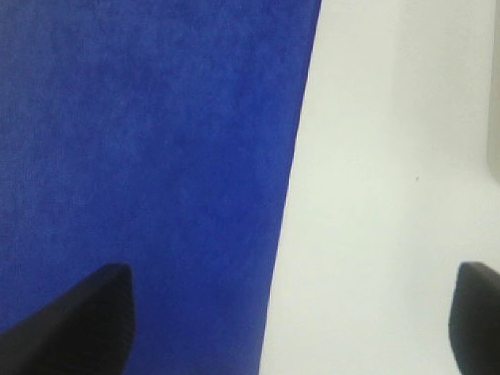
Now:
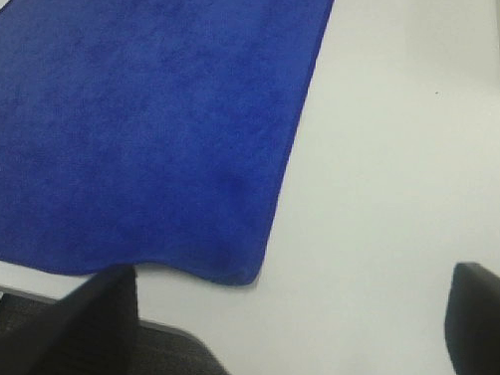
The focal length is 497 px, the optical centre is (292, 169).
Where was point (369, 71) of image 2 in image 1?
[347, 152]
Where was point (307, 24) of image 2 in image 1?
[283, 89]
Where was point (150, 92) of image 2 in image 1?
[137, 194]
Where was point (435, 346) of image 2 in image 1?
out of view
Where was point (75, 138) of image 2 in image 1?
[78, 256]
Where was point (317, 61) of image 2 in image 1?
[296, 139]
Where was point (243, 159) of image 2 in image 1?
[232, 271]
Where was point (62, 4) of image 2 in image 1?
[26, 77]
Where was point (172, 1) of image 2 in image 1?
[139, 64]
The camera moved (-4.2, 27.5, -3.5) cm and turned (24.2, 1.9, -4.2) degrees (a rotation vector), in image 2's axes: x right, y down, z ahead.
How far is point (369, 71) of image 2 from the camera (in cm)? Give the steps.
In image 1: (347, 152)
Lens distortion: small
Without the rotation = (347, 152) rotated by (-24.2, -1.9, 4.2) degrees = (327, 376)
Shift in y = 376 - 71 = 305 px
Pixels from centre = 376 - 169 = 207 px
Depth = (focal length * move down - pixels from centre * move ahead) / shift = (497 * 27.5 - 207 * (-3.5)) / 305 = (13667.5 - (-724.5)) / 305 = 14392 / 305 = 47.2 cm
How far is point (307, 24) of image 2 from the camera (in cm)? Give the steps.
In image 1: (283, 89)
Lens distortion: small
Without the rotation = (283, 89) rotated by (-24.2, -1.9, 4.2) degrees = (264, 301)
Shift in y = 301 - 24 = 277 px
Pixels from centre = 301 - 169 = 132 px
Depth = (focal length * move down - pixels from centre * move ahead) / shift = (497 * 27.5 - 132 * (-3.5)) / 277 = (13667.5 - (-462)) / 277 = 14129.5 / 277 = 51.0 cm
